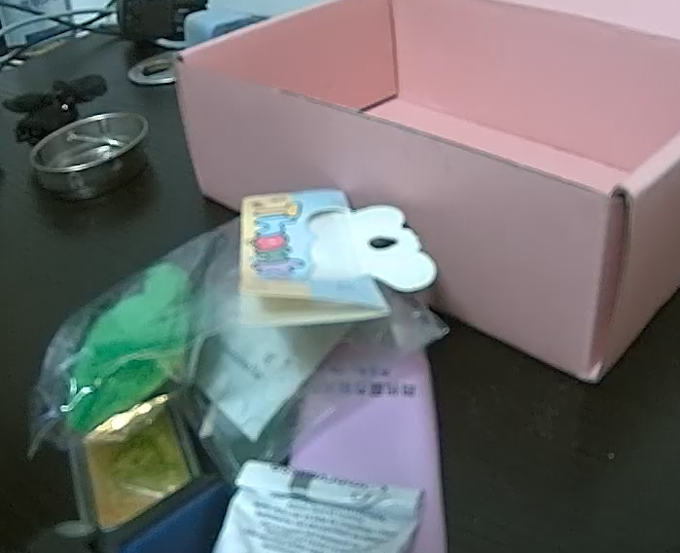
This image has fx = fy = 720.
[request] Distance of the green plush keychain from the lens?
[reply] 0.170 m.
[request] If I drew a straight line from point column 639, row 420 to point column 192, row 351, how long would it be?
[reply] 0.114 m.
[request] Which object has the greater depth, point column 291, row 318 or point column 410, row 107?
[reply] Point column 410, row 107.
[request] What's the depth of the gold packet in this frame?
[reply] 0.173 m.
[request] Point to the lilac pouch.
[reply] column 375, row 420
